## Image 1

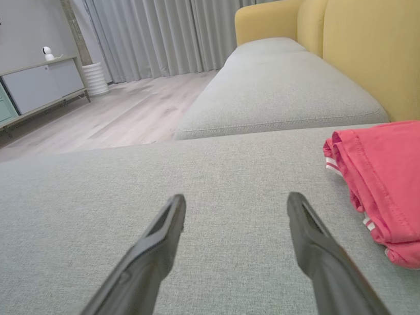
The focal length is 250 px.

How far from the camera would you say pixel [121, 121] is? 2.14 m
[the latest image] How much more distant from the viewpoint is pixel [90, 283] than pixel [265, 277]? 0.03 m
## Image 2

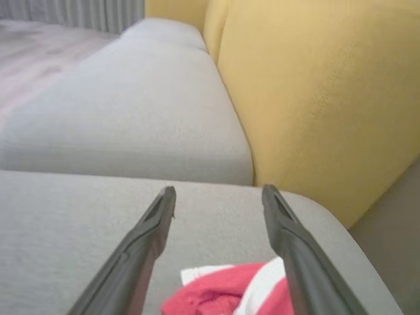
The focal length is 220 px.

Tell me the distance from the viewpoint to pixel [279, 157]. 0.46 m
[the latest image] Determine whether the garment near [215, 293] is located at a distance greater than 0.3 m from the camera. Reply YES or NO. NO
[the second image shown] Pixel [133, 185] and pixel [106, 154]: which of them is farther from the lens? pixel [106, 154]
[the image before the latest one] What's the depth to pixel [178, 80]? 3.45 m
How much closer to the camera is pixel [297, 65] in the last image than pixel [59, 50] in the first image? 2.74 m
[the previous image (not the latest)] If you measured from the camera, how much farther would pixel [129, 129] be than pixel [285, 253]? 1.70 m
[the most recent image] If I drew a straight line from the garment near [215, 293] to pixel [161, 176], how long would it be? 0.31 m
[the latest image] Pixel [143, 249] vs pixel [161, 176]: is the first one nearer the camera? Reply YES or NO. YES
